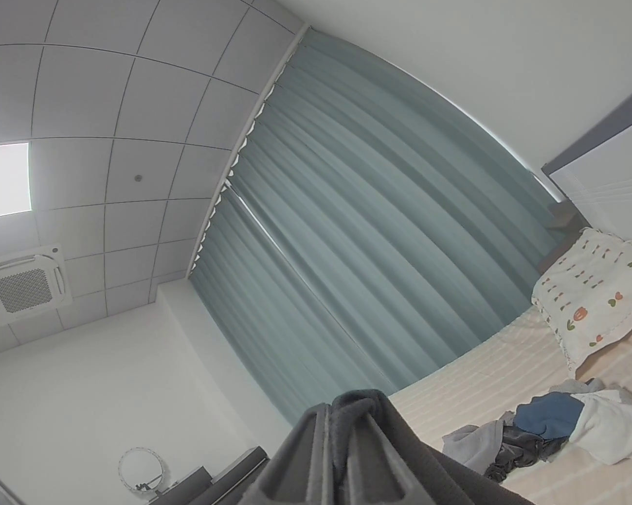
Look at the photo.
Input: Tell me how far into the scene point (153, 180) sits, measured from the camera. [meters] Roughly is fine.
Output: 2.00 meters.
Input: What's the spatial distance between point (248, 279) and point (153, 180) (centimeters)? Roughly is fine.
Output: 133 centimeters.
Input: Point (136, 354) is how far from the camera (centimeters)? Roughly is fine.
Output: 265 centimeters.
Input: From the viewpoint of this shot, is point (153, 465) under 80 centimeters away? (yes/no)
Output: No.
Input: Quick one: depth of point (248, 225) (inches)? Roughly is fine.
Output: 98 inches.
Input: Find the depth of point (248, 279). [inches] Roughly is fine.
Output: 103 inches.
